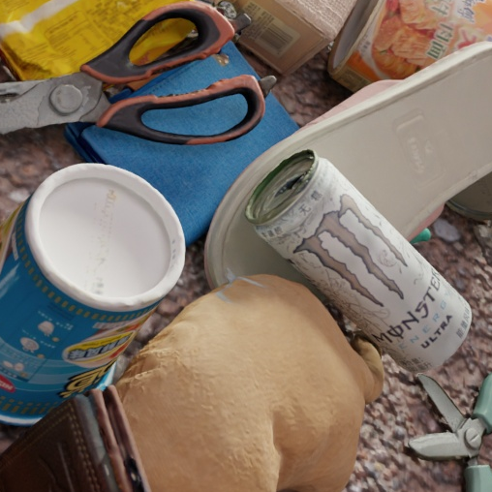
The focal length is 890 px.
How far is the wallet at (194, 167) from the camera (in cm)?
56.8
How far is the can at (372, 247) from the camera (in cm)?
52.6
